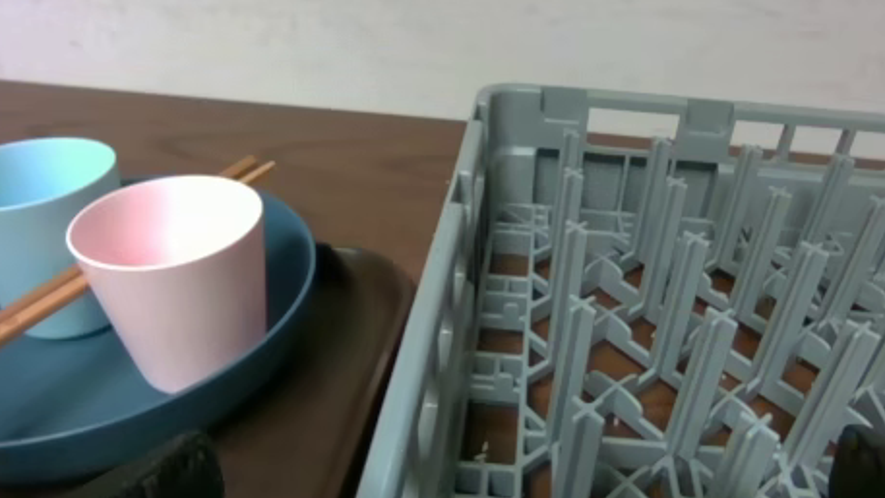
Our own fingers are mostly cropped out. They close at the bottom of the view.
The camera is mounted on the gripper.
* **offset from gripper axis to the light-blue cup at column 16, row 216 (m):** 0.212 to the left, 0.025 down
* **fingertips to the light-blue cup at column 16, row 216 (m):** 0.276
